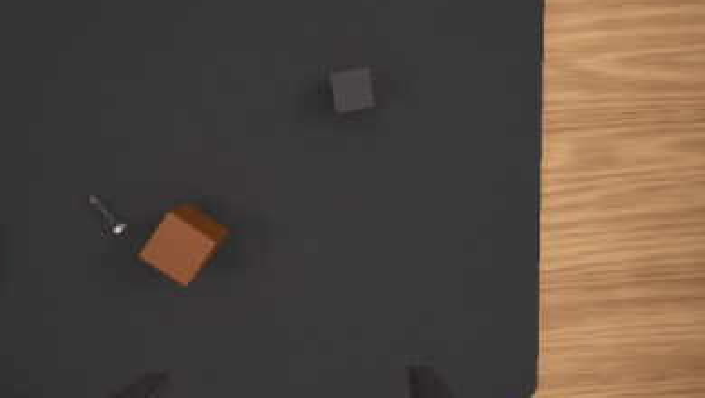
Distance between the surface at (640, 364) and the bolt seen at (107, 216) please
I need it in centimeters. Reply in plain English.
My estimate is 36.0 centimeters.
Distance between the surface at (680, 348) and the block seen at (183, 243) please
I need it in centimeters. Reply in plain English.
My estimate is 33.0 centimeters.
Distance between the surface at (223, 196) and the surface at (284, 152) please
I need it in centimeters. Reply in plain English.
My estimate is 4.7 centimeters.
